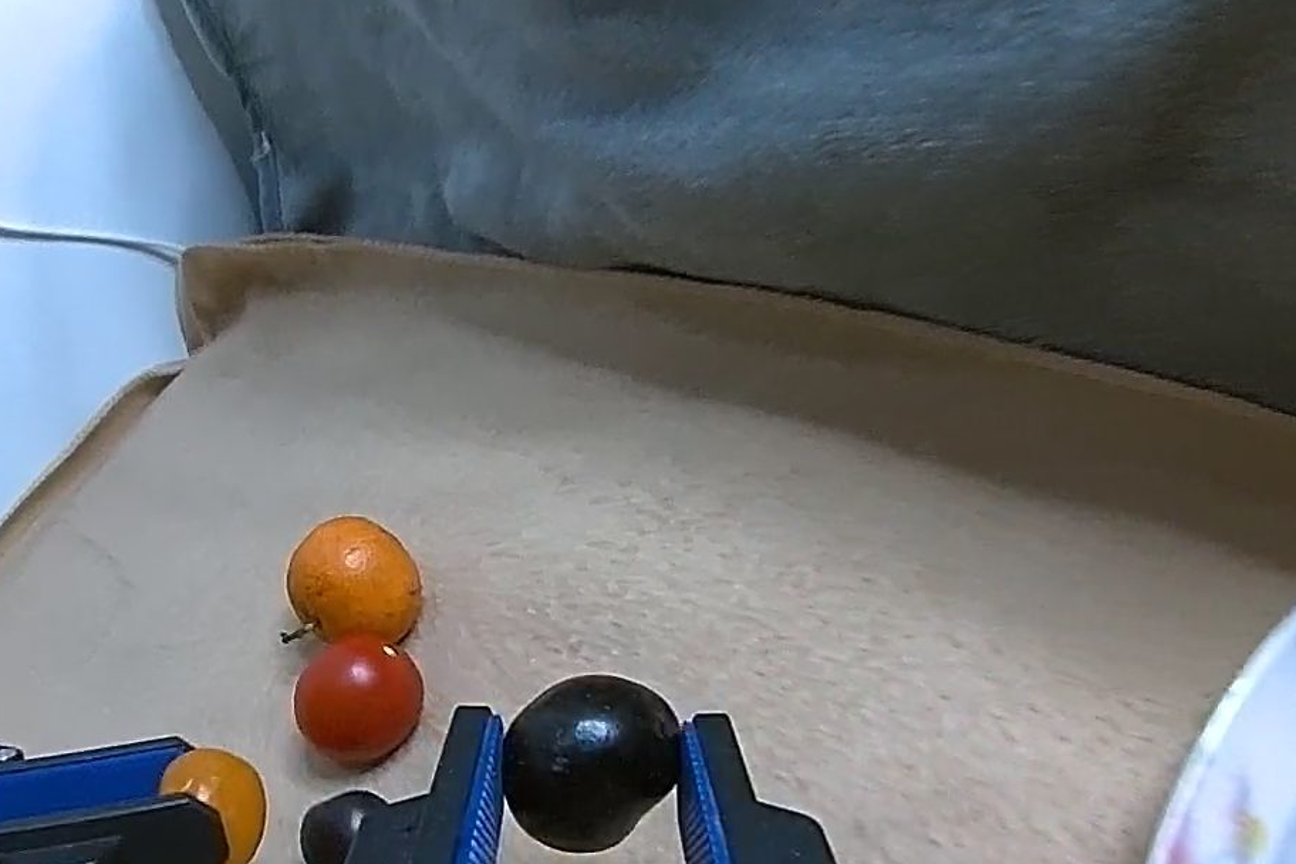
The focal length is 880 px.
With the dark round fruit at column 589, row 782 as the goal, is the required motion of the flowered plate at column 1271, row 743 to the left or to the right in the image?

Left

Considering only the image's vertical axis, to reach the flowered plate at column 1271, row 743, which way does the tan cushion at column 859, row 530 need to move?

Down

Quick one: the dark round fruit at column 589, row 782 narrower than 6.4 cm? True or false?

True

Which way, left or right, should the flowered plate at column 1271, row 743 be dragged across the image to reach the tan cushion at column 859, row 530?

Left

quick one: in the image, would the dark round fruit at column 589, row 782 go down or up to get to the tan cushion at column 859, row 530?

Up

